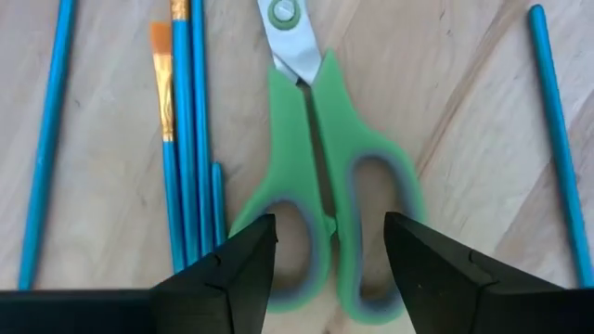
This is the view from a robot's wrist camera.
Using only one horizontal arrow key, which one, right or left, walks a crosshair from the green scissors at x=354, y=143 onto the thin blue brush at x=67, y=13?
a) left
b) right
a) left
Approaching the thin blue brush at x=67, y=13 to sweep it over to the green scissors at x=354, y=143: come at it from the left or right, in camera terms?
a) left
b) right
a) left
